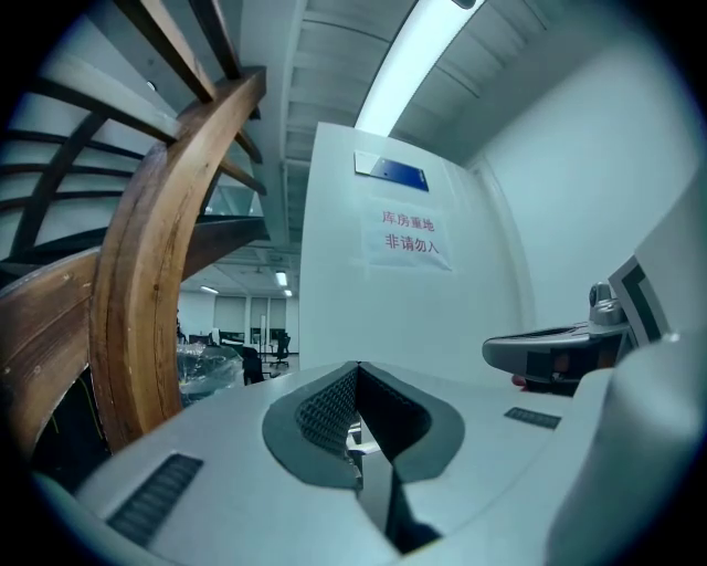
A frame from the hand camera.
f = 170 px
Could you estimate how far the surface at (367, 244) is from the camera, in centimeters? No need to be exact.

about 41 centimeters

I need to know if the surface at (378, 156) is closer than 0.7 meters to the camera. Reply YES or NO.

YES

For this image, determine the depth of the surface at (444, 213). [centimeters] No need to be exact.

about 52 centimeters

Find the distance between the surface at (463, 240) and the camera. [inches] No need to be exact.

about 21 inches

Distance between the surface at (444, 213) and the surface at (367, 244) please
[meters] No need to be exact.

about 0.34 meters

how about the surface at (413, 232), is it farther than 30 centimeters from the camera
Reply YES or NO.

YES

